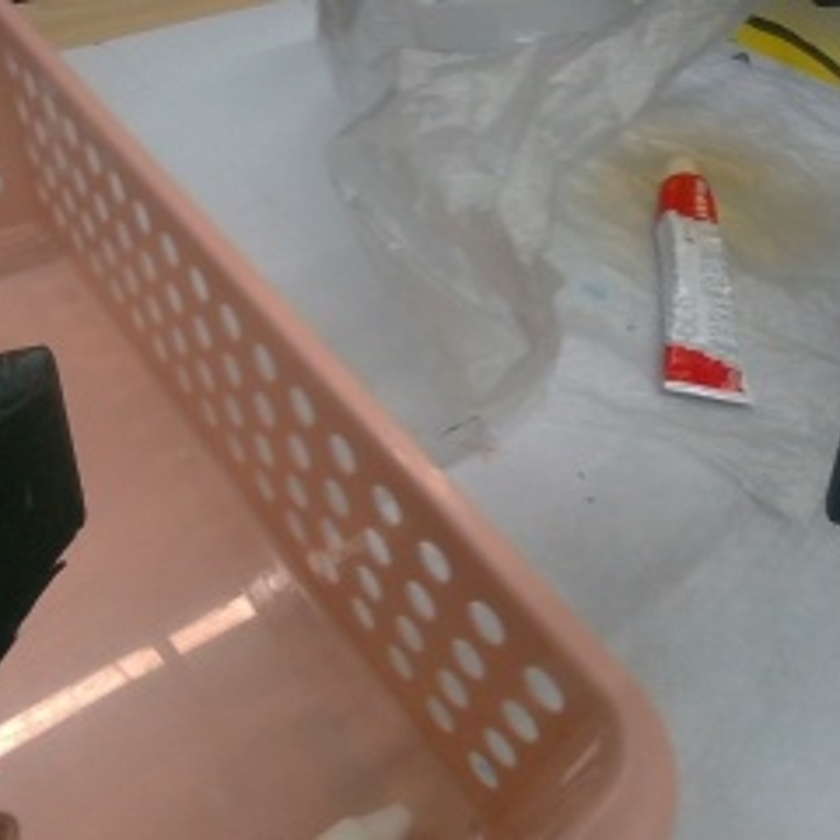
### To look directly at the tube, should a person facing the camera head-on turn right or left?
Left.

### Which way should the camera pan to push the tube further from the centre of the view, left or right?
Left.

